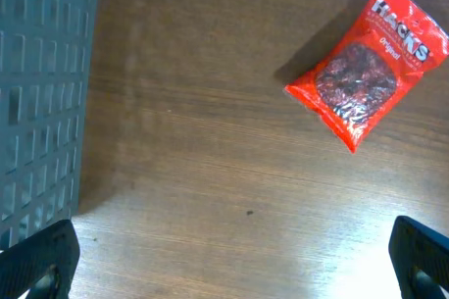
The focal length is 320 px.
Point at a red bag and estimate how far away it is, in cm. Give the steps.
Pixel: (395, 44)
Opposite edges: (322, 118), (422, 12)
Size in the image = √((422 − 322)² + (118 − 12)²) = 146 px
True size ≈ 15.9 cm
Depth = focal length × true size / size in the image = 320 × 15.9 / 146 = 34.8 cm
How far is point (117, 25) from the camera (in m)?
0.380
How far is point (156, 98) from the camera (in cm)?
39.0
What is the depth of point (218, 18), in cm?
37.7
